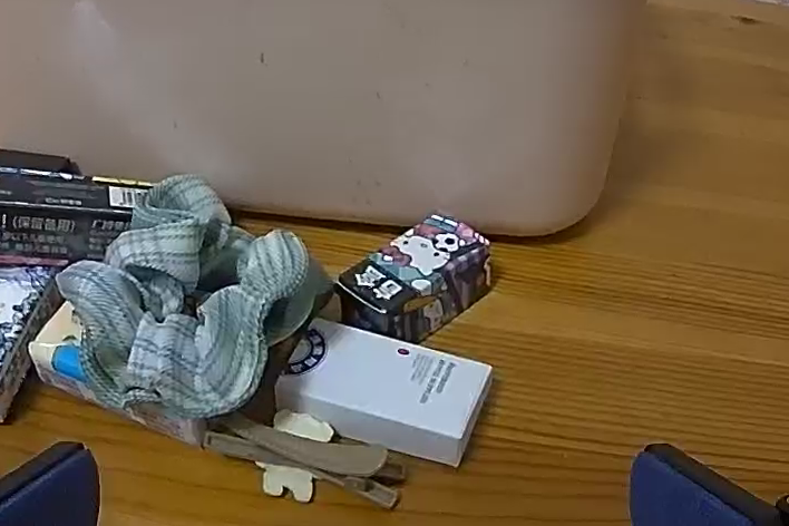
Numbering the items starting from the image's left edge, which gets number 1, the beige hair clip or the green checked scrunchie?
The green checked scrunchie
Between saying the long black box at 3,207 is on the photo's right and saying it is on the photo's left, which is the mistake, the first or the second?
The first
To keep the green checked scrunchie from colliding with the beige hair clip, which sideways direction in the image should it not be moved, left or right?
Right
